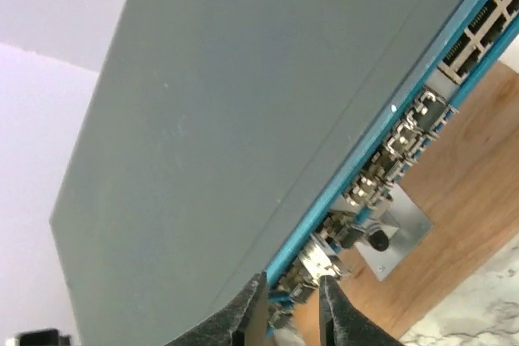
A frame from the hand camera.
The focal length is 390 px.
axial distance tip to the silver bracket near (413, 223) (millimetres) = 227
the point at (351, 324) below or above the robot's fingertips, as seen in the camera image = below
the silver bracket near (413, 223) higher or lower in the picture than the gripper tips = higher
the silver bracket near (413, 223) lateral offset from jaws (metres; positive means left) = -0.13
